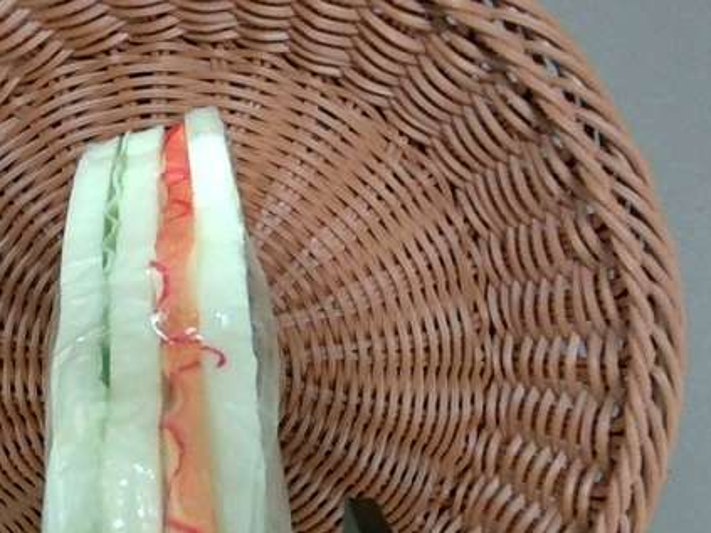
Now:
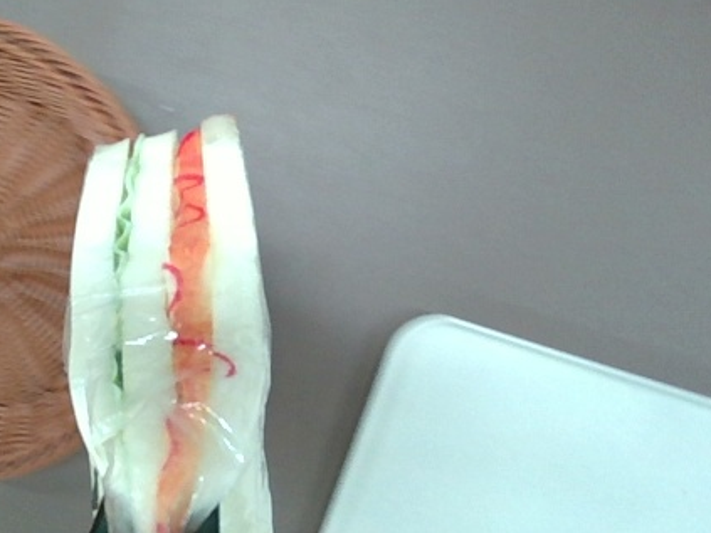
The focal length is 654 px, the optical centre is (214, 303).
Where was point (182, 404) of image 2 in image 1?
moved
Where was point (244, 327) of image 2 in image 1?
moved
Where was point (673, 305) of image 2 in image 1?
out of view
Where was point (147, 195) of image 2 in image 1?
moved
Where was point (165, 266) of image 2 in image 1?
moved
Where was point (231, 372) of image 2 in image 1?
moved
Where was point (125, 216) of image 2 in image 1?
moved
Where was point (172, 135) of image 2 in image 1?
moved
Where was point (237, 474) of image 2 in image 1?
moved
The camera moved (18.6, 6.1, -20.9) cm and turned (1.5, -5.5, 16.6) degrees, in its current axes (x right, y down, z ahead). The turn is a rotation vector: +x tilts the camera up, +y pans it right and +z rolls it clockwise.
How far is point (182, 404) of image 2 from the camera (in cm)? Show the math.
Same point in image 1: it moved, so can't triangulate
Estimated depth: about 14.0 cm
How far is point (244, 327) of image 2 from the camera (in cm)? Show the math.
Same point in image 1: it moved, so can't triangulate
Estimated depth: about 14.8 cm
